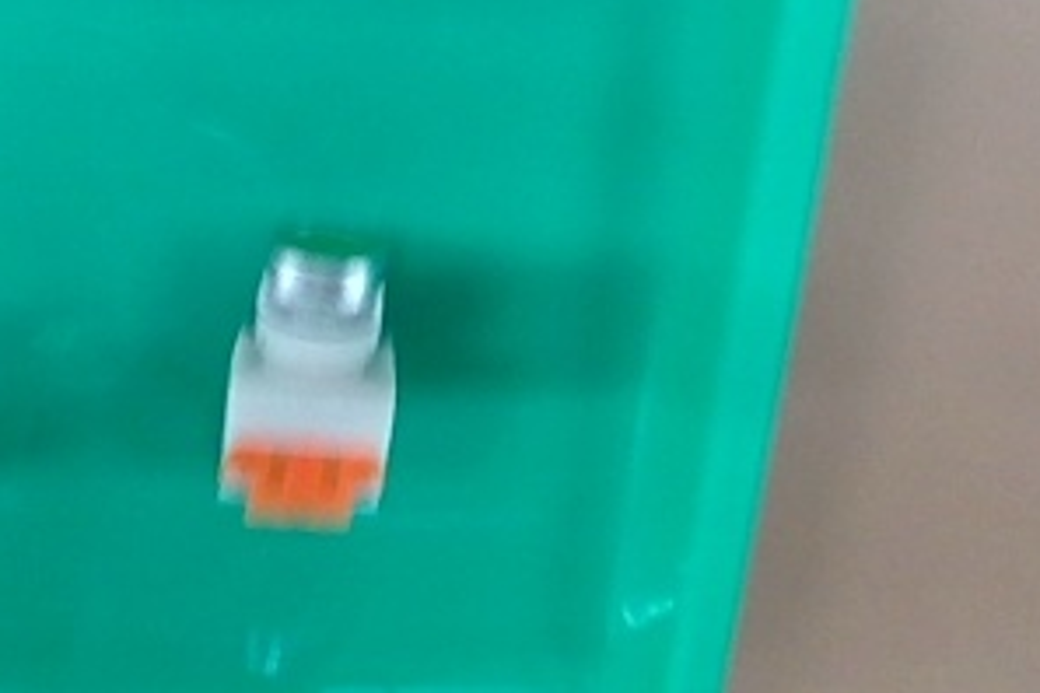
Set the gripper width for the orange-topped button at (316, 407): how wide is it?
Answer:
Around 0.037 m, I'd say.
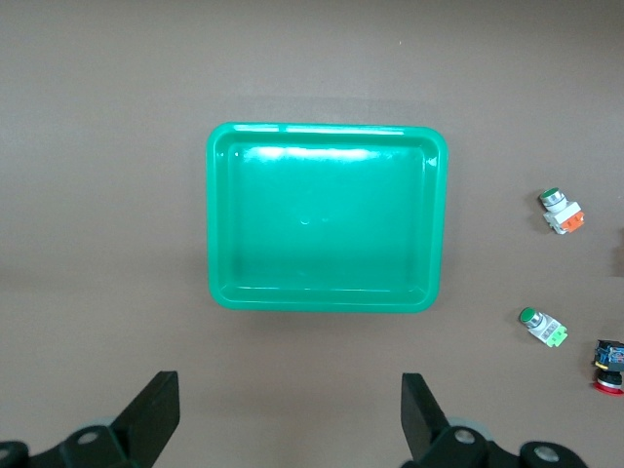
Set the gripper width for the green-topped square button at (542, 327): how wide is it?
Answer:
Around 0.038 m, I'd say.
